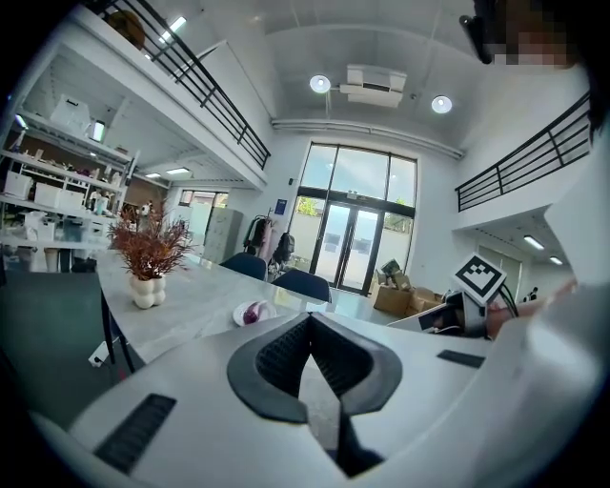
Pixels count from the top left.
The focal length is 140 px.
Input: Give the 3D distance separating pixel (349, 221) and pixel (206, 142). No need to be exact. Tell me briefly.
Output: About 3.9 metres, straight-line.
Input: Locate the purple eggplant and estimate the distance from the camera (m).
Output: (254, 313), 0.4 metres
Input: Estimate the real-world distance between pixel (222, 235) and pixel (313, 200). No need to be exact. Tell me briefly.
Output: I get 2.9 metres.
